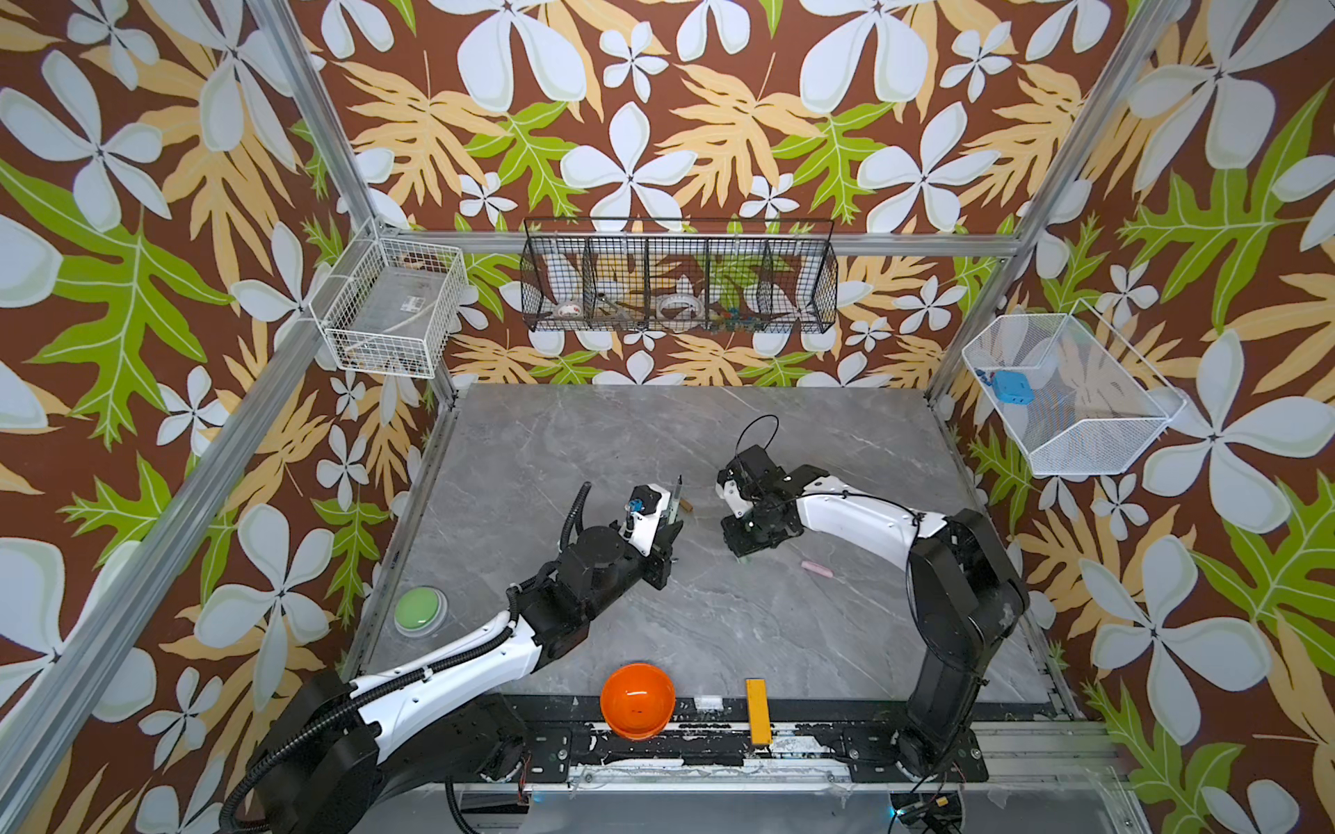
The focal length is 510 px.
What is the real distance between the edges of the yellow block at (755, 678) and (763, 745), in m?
0.092
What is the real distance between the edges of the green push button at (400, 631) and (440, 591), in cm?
8.6
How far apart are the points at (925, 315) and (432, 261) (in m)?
1.010
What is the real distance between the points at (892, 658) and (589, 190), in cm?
95.0
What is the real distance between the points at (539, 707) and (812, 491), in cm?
55.9
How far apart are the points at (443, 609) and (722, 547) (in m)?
0.514
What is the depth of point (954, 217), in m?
0.932
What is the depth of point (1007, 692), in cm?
81.4
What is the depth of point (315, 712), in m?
0.422
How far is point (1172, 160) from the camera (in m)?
0.681
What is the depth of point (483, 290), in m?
1.057
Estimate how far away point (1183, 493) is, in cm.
65.3
